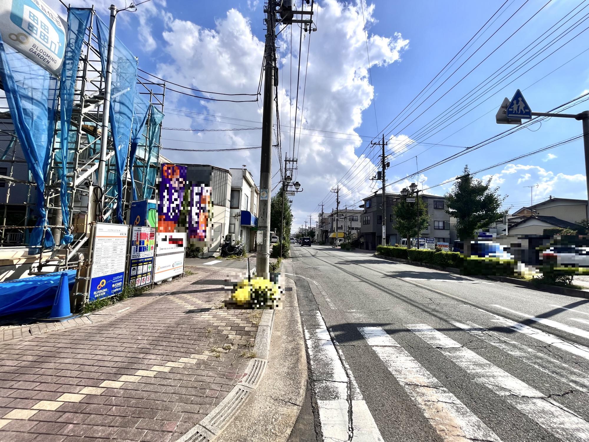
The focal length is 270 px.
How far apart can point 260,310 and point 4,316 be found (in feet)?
14.9

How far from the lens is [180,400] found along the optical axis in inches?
105

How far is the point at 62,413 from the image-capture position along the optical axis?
240cm

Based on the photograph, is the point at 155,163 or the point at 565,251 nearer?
the point at 565,251

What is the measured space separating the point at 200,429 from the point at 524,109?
12214mm

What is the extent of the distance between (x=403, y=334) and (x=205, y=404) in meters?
3.56

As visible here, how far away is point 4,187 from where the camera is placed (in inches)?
666

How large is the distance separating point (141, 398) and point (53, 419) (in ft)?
2.16

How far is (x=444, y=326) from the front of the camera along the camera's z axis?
5.24 m

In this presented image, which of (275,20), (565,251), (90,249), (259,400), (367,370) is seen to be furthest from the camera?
(565,251)

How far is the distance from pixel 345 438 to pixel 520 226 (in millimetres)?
38835

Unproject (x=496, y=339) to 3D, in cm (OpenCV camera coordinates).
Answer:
(345, 201, 460)

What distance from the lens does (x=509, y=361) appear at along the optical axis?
3746mm

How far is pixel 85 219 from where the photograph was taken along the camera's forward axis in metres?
8.22

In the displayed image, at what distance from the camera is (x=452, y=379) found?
3.23m

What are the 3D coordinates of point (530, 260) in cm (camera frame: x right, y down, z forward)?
(1102, 185, 1262)

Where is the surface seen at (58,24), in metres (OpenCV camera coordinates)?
(-7.18, -5.97, 8.21)

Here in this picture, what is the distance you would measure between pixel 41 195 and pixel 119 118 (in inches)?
167

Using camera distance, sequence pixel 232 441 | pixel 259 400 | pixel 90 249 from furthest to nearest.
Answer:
pixel 90 249 > pixel 259 400 > pixel 232 441

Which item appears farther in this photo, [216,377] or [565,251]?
[565,251]

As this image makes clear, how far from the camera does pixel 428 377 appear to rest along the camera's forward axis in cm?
330

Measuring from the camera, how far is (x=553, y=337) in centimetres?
471

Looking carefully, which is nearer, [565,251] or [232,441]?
[232,441]
